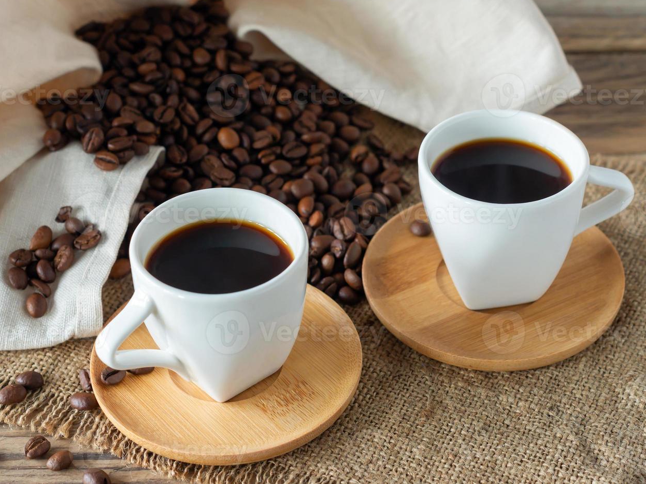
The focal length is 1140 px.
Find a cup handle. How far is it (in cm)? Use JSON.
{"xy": [124, 332], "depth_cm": 42.9}
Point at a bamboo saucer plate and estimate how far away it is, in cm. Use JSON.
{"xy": [252, 409], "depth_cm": 45.6}
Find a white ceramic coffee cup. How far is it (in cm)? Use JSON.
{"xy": [213, 319], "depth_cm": 42.3}
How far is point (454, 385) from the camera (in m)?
0.49
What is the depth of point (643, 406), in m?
0.47
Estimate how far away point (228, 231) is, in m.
0.47
